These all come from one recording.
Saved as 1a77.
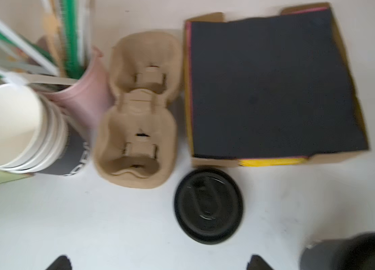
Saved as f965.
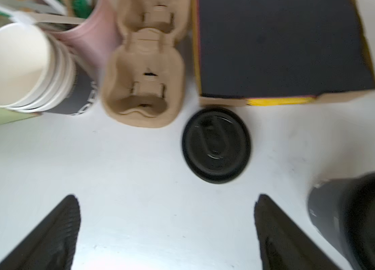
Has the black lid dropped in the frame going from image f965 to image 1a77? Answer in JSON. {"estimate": "yes"}
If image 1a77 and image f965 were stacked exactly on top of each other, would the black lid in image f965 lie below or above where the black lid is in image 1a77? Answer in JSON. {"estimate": "above"}
